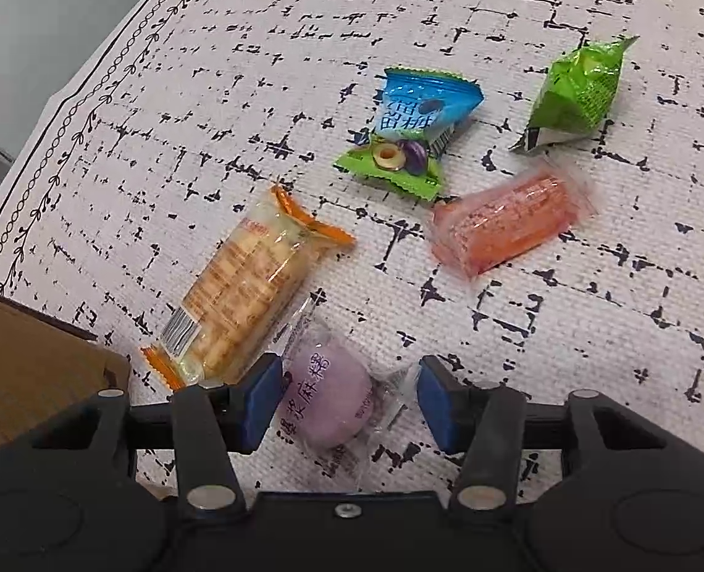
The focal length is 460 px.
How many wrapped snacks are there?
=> Five
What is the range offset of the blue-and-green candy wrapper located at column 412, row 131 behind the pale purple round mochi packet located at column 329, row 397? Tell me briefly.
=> Around 2.6 cm deeper.
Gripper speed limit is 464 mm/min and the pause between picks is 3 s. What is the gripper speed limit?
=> 464 mm/min
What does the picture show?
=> A black gripper is positioned around a pale purple wrapped sweet, with other small wrapped snacks nearby on a white cloth with dark marks.
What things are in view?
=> Wrapped snacks, a patterned cloth, a brown cardboard-like object, a gripper
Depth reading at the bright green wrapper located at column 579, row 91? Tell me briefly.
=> Maybe 14.3 cm.
